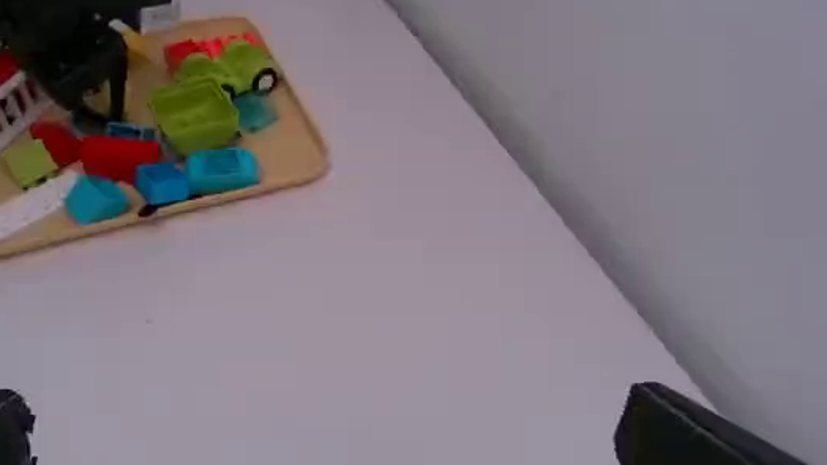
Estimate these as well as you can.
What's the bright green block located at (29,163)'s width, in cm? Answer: 3.4 centimeters.
